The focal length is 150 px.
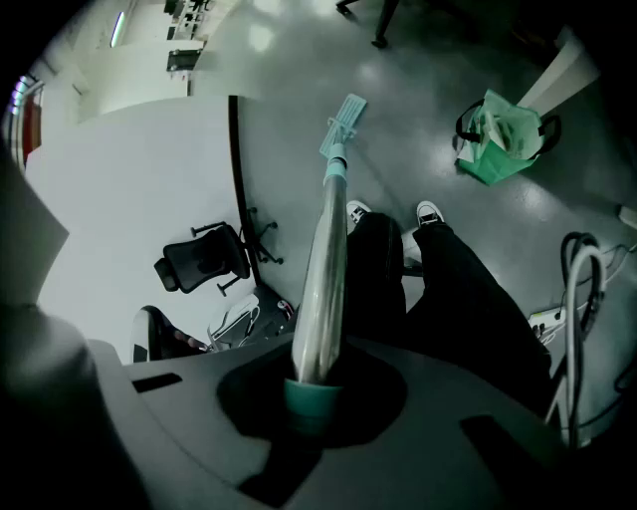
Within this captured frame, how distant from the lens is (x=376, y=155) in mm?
624

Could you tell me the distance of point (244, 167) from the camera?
140.0 cm

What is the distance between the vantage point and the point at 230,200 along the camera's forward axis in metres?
1.534

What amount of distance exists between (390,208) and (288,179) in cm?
78.9

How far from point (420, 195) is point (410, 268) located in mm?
362

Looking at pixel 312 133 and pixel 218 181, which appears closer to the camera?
pixel 312 133

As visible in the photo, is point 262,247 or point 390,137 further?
point 262,247

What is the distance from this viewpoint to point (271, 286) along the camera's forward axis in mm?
2170

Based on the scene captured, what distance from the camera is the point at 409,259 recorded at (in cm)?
72.6

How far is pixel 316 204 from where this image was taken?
3.293ft

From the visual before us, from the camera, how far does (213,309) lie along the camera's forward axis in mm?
1751

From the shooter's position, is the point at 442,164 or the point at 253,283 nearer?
the point at 442,164

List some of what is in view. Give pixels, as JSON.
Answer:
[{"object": "pole", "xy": [323, 268]}]

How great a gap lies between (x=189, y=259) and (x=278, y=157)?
4.412ft

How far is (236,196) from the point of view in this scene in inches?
61.80

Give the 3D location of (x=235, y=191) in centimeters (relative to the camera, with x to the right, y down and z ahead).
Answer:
(-96.9, -73.2, 153.9)

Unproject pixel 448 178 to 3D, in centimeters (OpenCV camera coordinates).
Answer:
(53.7, -31.6, 47.0)

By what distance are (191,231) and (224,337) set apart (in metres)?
1.321
